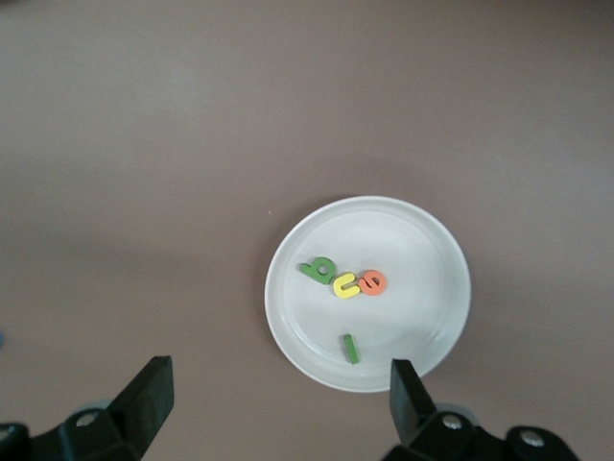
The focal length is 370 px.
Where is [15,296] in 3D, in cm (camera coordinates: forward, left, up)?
(39.2, 31.3, -6.9)

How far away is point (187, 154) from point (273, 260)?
13.5cm

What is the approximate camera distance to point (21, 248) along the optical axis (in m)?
0.383

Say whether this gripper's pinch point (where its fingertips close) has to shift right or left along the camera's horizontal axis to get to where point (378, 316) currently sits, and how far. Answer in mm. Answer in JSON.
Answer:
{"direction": "right", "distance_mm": 82}

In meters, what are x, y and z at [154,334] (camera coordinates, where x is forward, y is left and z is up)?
(0.396, 0.166, -0.110)

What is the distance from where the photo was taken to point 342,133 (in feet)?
1.176

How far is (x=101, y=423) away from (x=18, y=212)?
1.211ft

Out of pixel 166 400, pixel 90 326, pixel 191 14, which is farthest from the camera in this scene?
pixel 90 326

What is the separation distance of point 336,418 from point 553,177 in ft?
1.106

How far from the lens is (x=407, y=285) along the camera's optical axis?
1.228 ft

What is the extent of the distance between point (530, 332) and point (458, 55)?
291 mm

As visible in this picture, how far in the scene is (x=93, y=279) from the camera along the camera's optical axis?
387 millimetres

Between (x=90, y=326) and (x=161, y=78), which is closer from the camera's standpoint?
(x=161, y=78)

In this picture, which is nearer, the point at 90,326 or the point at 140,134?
the point at 140,134

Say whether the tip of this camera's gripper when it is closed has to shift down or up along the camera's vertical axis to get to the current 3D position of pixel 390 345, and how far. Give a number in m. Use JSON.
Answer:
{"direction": "down", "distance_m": 0.058}

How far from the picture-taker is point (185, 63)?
35.1cm

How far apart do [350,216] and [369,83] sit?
128mm

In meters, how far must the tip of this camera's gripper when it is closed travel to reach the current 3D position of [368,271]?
0.218

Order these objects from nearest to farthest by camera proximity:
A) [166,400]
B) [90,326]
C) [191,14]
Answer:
[166,400] < [191,14] < [90,326]

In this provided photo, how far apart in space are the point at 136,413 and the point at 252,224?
265mm

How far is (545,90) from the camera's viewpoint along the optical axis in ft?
1.144

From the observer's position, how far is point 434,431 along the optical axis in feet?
0.332

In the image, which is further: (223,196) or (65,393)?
(65,393)

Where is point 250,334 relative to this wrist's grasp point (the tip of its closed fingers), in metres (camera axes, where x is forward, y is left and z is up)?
(0.230, 0.051, -0.049)

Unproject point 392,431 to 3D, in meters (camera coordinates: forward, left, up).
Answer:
(0.409, -0.093, -0.222)

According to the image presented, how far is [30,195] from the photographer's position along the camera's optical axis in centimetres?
37.4

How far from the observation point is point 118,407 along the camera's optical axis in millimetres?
114
